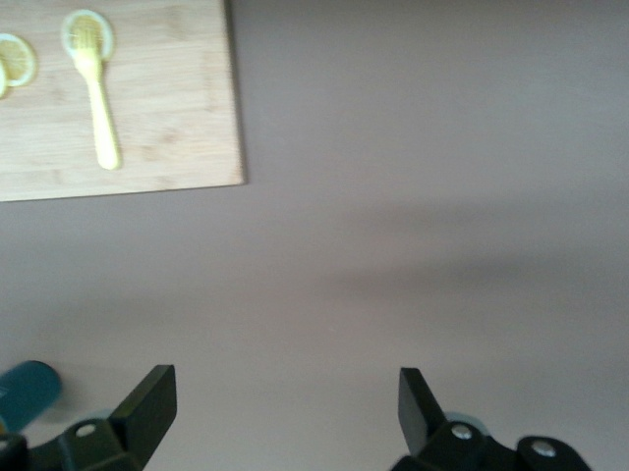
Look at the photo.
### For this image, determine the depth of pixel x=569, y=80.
17.1 in

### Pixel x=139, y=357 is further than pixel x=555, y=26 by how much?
4.4 in

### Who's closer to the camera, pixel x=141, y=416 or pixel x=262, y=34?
pixel x=141, y=416

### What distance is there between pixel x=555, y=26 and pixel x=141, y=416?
20.9 in

